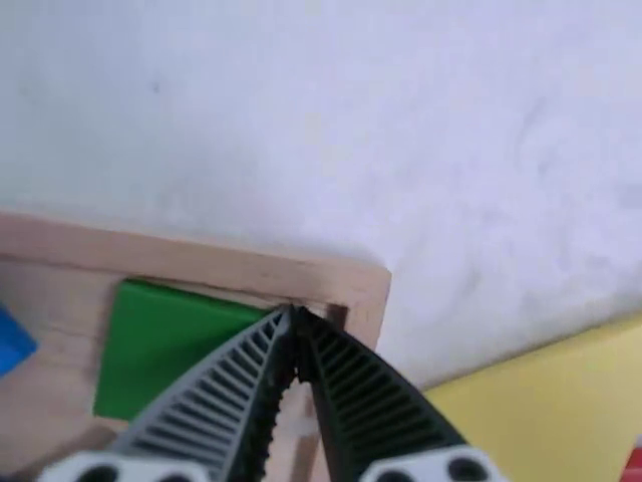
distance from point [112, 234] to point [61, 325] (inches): 1.2
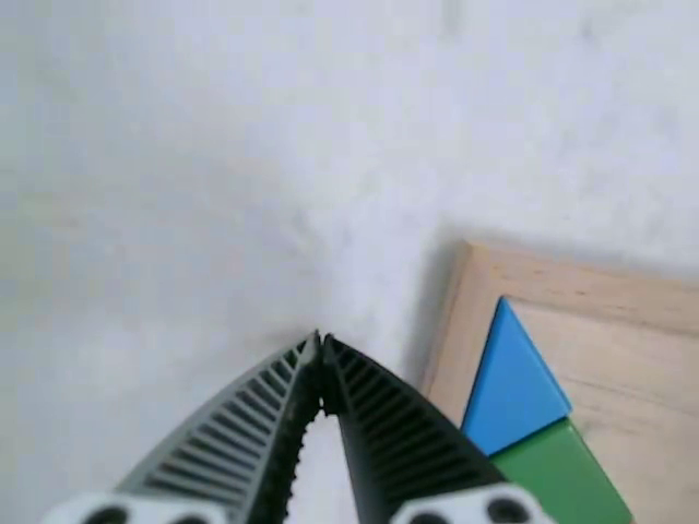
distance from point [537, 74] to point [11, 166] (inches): 4.6
